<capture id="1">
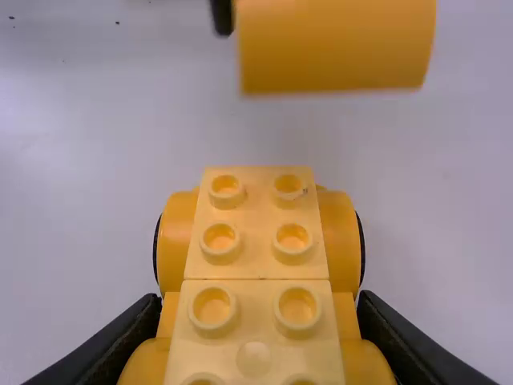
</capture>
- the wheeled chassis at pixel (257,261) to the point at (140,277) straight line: 2.4 in
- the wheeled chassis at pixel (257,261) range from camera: 2.8 in
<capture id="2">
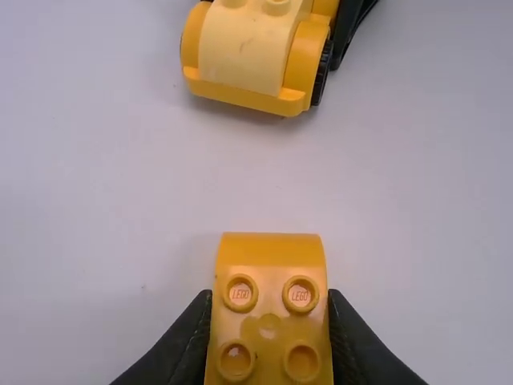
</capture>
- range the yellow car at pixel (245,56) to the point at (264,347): 3.7 in
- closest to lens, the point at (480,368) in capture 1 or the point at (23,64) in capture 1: the point at (480,368) in capture 1
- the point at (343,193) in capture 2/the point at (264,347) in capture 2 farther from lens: the point at (343,193) in capture 2
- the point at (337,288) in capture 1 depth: 3.2 in
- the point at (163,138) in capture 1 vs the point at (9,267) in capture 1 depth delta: 2.0 in
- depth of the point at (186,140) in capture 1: 6.5 in
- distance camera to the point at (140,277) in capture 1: 4.5 in
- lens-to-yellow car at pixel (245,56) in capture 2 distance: 4.4 in
